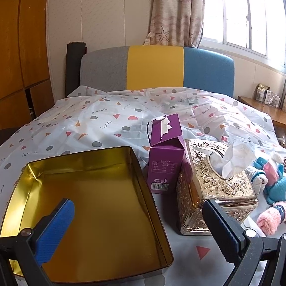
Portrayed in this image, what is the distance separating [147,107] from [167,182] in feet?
1.755

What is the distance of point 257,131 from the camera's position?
54.4 cm

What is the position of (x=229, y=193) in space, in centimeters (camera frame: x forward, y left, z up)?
(18.4, -12.5, -6.9)

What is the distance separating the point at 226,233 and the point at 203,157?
199 millimetres

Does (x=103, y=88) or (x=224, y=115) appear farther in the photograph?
(x=103, y=88)

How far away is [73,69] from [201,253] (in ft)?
4.417

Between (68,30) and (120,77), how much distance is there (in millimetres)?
812

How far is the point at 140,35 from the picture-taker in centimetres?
104.4

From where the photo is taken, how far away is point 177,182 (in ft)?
0.920

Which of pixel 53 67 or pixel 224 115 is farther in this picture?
pixel 53 67

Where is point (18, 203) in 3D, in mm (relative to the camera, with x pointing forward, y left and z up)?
(229, 265, -123)

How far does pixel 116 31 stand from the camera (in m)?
1.036

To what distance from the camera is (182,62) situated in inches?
35.63

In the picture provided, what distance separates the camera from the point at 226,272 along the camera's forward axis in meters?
0.154

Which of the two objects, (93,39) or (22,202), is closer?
(22,202)

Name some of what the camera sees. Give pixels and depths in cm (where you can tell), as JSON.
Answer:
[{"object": "pink towel", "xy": [270, 218]}, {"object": "torn purple carton", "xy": [165, 159], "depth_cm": 26.1}, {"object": "empty gold tin tray", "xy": [89, 204], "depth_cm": 27.7}]

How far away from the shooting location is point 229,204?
178mm

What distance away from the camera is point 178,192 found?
26.7 centimetres
